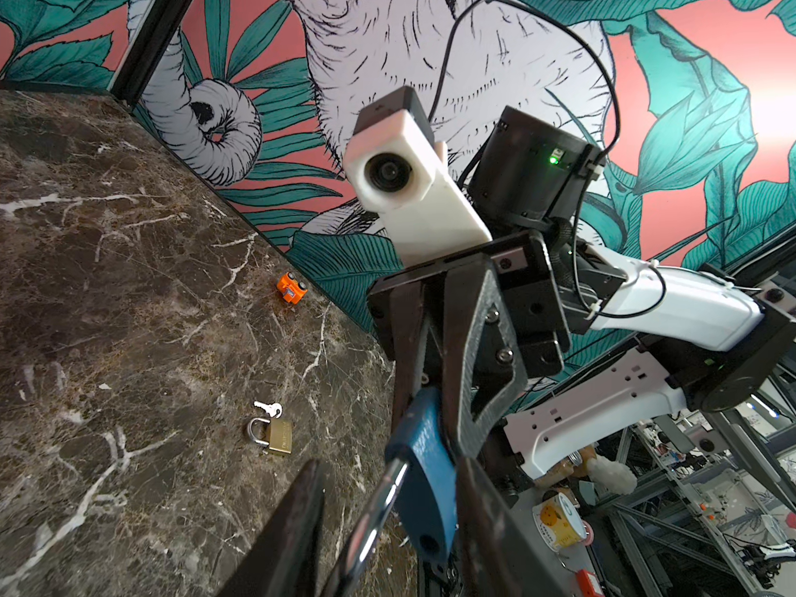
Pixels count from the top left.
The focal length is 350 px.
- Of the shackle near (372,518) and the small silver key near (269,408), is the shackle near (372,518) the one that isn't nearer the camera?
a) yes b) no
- b) no
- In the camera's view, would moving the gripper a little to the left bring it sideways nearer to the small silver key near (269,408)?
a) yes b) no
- a) yes
